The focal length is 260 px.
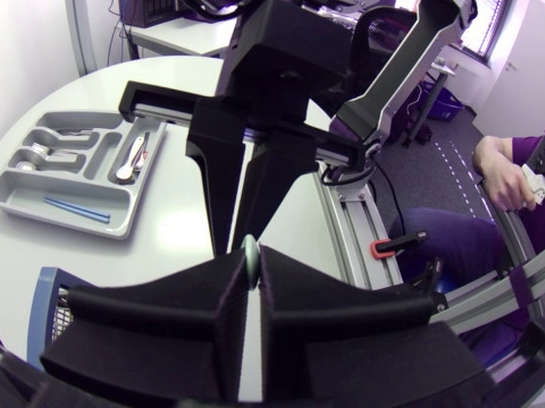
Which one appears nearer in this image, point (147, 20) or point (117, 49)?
point (147, 20)

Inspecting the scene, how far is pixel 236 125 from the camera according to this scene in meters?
0.131

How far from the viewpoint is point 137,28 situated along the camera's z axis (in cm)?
91.1

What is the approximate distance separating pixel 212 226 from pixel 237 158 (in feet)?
0.127

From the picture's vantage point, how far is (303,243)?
40.8cm

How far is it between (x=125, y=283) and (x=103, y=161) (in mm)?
251

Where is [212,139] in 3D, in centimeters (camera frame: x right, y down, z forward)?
(-3.0, -3.3, 12.6)

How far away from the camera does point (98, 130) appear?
0.417m

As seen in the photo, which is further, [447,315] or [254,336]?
[254,336]

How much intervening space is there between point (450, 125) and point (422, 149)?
890 millimetres

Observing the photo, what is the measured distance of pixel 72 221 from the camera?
0.309m

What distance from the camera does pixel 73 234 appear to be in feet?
1.108

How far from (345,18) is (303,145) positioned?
69.27 inches

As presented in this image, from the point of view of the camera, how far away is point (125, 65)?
67.3 centimetres

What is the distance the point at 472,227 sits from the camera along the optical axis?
2.137 ft

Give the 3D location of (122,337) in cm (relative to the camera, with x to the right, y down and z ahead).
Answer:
(-2.7, 2.5, 3.7)
